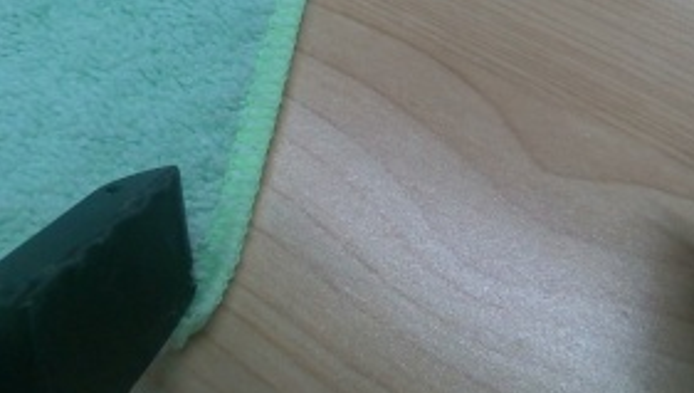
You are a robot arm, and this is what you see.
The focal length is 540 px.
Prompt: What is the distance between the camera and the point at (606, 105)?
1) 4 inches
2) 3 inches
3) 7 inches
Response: 1) 4 inches

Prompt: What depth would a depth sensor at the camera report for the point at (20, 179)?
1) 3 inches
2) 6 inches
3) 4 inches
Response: 3) 4 inches

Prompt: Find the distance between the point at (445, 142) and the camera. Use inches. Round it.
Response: 4 inches

